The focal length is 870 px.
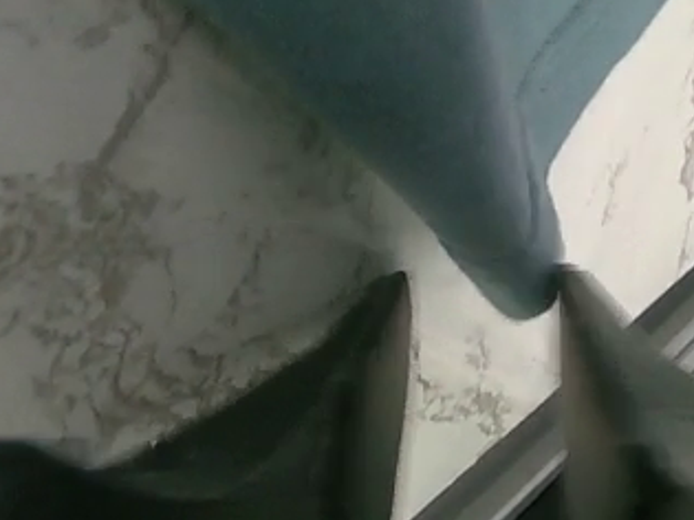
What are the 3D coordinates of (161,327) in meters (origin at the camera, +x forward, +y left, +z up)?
(0.117, 0.023, -0.008)

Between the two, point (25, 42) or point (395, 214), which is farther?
point (395, 214)

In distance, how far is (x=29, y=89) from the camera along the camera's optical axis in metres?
0.087

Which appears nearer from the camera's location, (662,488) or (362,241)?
(662,488)

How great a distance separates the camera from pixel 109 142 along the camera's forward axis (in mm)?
97

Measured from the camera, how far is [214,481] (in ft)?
0.229

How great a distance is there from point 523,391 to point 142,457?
0.159 meters

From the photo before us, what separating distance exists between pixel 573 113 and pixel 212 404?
0.284 ft

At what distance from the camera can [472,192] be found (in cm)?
12.0

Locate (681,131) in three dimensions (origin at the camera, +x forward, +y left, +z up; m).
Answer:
(0.221, -0.090, 0.035)

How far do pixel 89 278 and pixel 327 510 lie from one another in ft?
0.149

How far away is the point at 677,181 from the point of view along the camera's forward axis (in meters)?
0.237

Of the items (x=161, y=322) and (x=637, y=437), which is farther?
(x=161, y=322)

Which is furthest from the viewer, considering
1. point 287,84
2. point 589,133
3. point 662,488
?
point 589,133

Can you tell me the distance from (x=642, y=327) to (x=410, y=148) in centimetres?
20.2

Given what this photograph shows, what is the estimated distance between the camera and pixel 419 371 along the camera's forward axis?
0.176 m

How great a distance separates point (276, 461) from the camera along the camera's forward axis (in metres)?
0.076

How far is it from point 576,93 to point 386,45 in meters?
0.075

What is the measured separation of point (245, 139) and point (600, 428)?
56mm

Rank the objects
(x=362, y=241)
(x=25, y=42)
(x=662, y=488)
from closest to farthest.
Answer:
(x=662, y=488) < (x=25, y=42) < (x=362, y=241)

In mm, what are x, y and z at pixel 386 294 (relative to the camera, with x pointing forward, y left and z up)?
(134, -6, -5)

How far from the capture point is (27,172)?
0.301ft

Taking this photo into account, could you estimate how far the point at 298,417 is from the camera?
89mm
